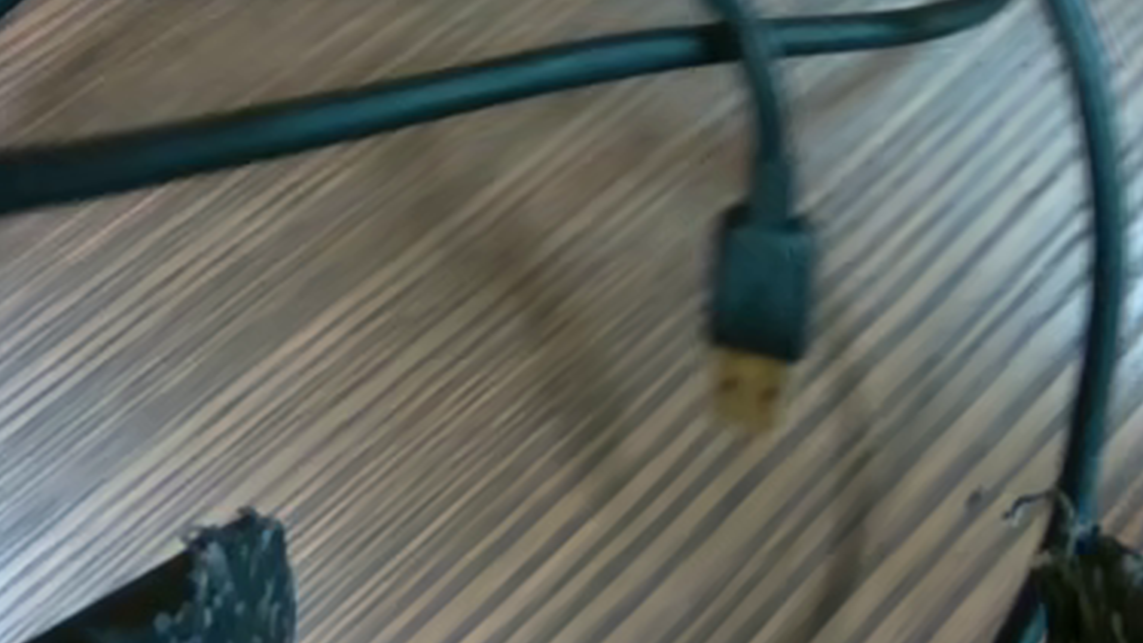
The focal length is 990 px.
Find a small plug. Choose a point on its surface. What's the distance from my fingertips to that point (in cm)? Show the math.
Where the fingertips would meet: pixel (681, 577), depth ≈ 9.5 cm
Small plug: pixel (766, 254), depth ≈ 17.1 cm
Ahead = object depth - fingertip depth = 17.1 - 9.5 = 7.6 cm
Right of the fingertips ≈ 1.4 cm
Down from the fingertips ≈ -2.9 cm
Total distance = √(ahead² + right² + down²) = √(7.6² + 1.4² + (-2.9)²) = 8.3 cm
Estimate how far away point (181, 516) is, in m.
0.145
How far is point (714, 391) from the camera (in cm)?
17.0
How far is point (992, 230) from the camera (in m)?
0.189
